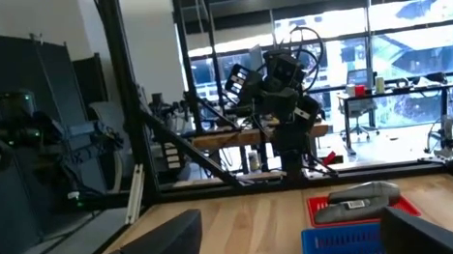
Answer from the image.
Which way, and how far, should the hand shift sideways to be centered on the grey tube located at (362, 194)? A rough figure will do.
Best guess: 14 cm to the right.
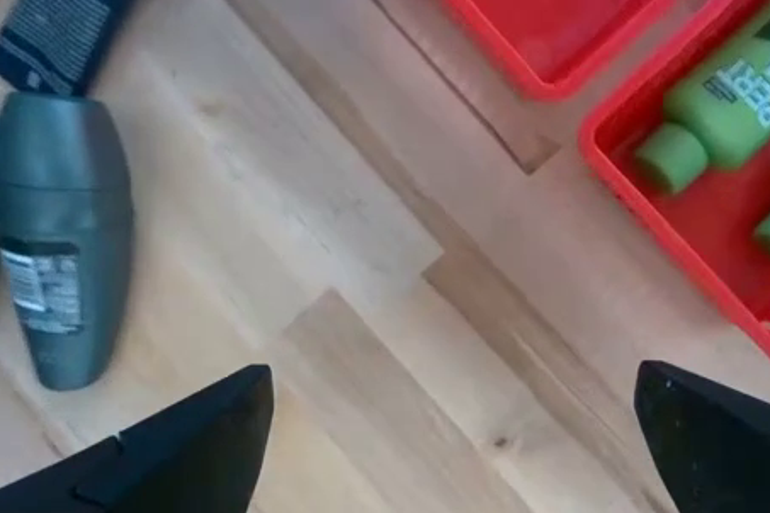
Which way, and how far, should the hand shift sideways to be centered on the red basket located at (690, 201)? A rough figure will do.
Best guess: 9 cm to the right.
